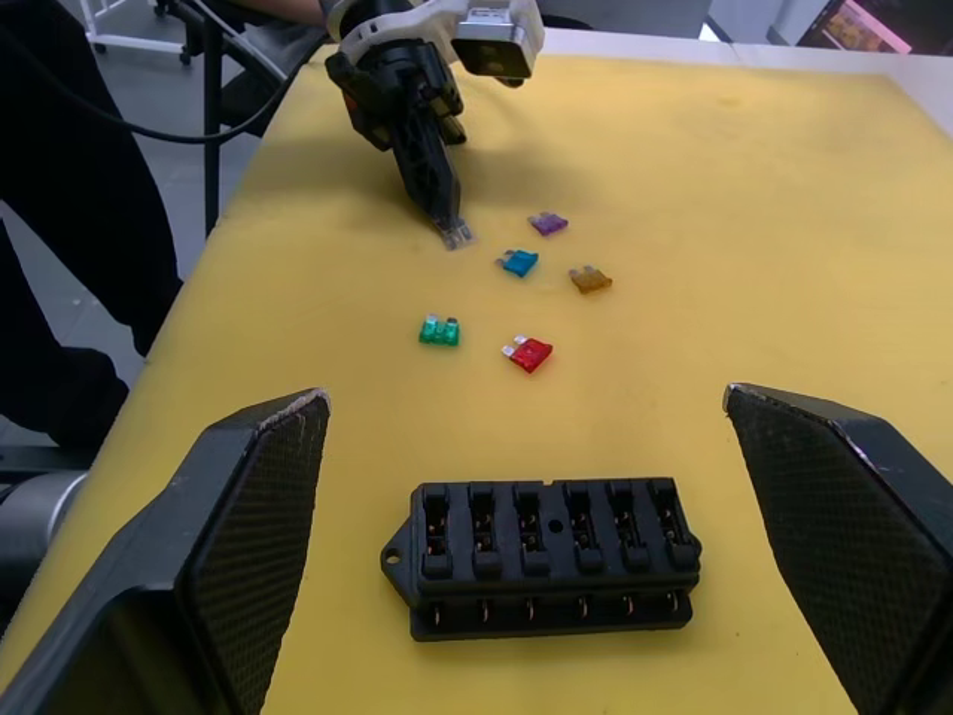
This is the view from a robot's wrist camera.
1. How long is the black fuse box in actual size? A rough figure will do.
10 cm
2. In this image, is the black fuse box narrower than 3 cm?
no
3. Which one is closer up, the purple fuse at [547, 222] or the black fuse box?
the black fuse box
